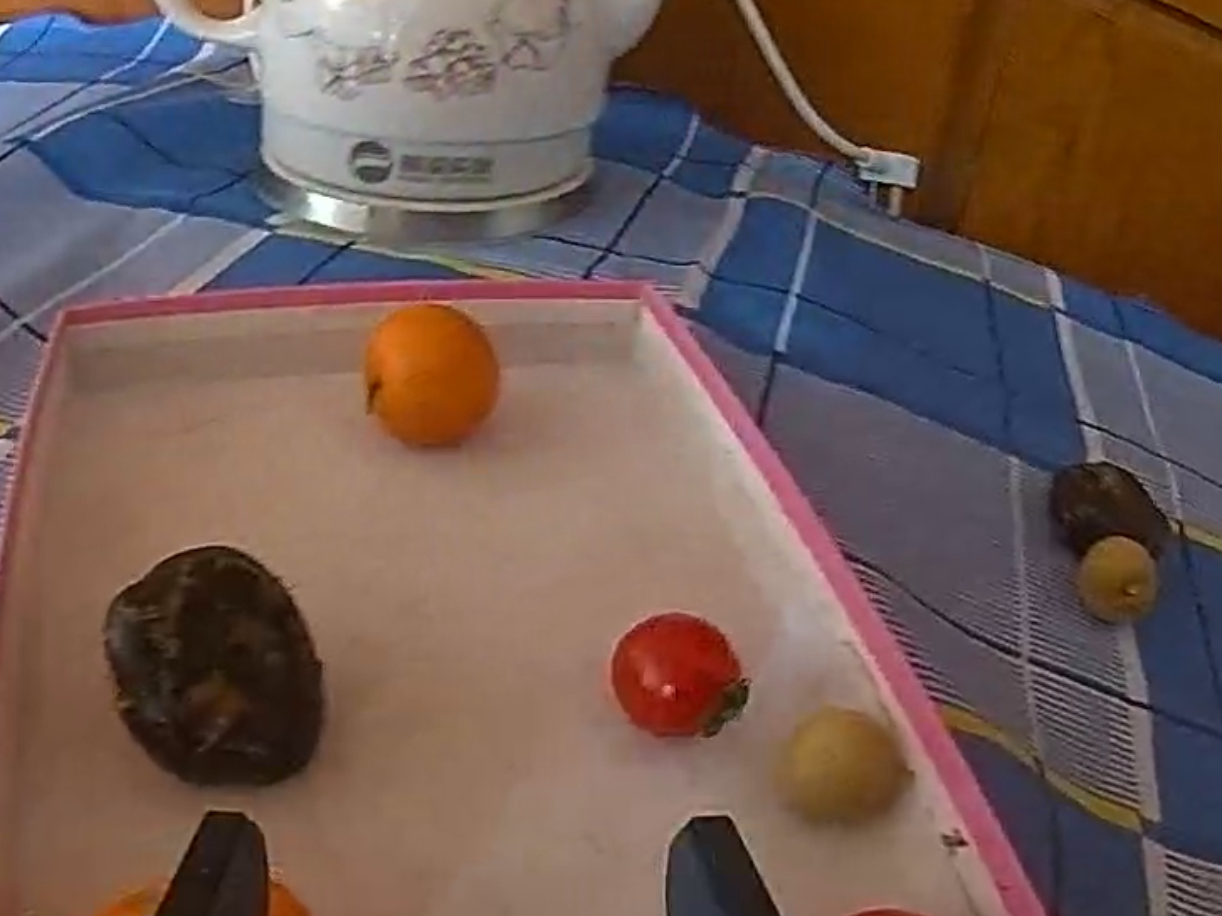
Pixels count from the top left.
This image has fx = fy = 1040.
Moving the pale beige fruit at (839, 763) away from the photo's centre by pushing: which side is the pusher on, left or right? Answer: left
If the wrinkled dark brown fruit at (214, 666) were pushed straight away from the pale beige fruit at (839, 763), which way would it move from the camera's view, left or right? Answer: left
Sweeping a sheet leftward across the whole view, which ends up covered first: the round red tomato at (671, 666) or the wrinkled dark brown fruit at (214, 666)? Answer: the round red tomato
